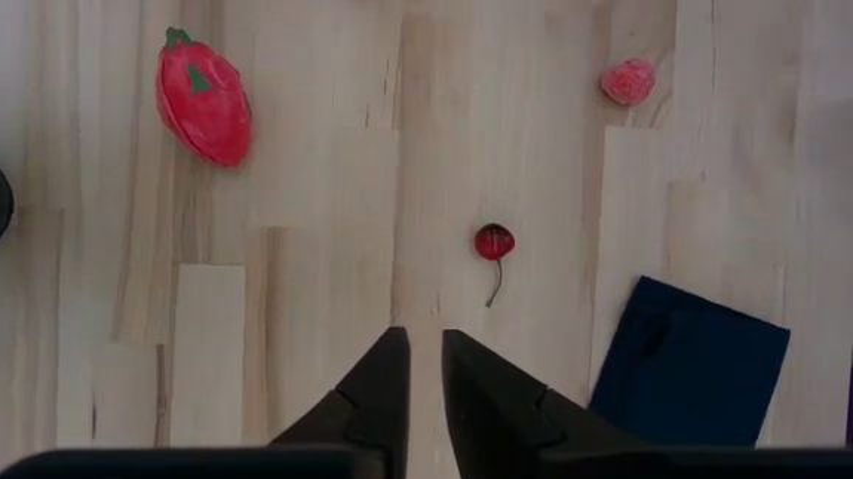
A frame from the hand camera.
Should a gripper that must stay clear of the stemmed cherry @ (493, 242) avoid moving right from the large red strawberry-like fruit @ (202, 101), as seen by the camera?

yes

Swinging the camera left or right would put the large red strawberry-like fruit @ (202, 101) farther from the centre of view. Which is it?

right

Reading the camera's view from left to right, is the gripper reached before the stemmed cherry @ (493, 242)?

yes

